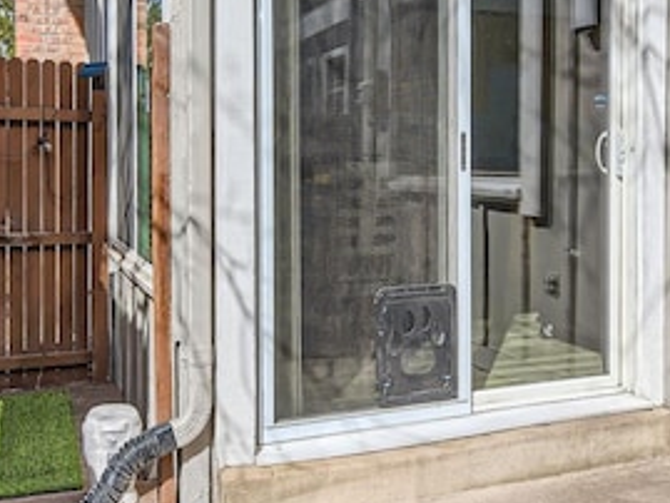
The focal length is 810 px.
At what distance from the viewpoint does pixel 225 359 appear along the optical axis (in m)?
2.82

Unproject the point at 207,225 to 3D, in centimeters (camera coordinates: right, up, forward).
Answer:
(-44, 10, 277)

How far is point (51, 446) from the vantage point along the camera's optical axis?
378cm

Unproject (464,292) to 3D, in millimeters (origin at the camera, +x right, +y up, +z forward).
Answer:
(506, -151, 3185)

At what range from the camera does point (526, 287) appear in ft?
12.8

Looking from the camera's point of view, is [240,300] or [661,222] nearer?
[240,300]

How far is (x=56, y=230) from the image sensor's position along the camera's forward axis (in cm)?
494

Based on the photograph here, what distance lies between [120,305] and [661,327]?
273 centimetres

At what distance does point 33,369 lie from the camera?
492 cm

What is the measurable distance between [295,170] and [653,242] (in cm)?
166

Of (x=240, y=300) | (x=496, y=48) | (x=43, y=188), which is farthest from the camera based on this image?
(x=43, y=188)

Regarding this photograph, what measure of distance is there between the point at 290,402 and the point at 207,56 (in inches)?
50.1

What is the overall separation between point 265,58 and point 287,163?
38cm

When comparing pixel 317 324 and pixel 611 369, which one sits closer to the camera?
pixel 317 324

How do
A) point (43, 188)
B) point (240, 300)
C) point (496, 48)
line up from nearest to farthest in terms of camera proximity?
point (240, 300), point (496, 48), point (43, 188)

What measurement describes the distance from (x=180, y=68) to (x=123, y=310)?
1959mm

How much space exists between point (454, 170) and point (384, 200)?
306 mm

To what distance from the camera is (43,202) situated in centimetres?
490

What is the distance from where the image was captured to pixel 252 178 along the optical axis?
9.16 ft

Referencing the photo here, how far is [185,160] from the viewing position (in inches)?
107

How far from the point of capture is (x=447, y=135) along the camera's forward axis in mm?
3110

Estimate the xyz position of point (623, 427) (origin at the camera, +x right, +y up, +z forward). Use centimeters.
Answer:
(119, -71, 340)
